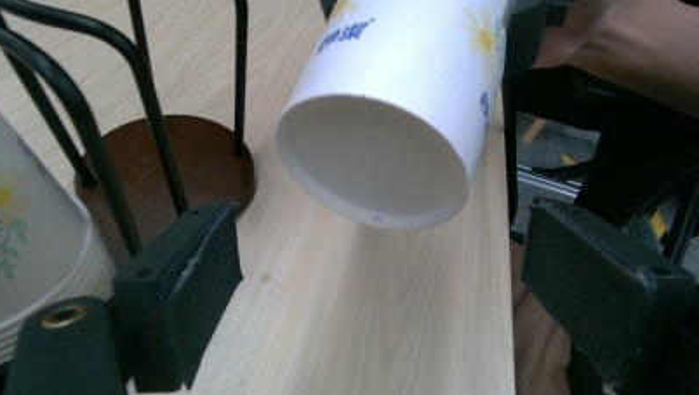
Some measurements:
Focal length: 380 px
Depth to the point at (397, 66), please. [cm] Leave out the unit.
Answer:
8.7
delta depth the point at (306, 241) vs the point at (402, 180)? [cm] Leave out the unit.
Answer:
14.1
Depth estimate for the point at (32, 279), please. [cm] Leave out the unit.
Answer:
12.8
Which of the point at (200, 68) and the point at (306, 87) is at the front, depth-wise?
Answer:
point at (306, 87)
If you measured straight from the point at (200, 68) to the point at (306, 241) with a ruler, what would you get? [cm] Leave out the unit.
Answer:
20.3
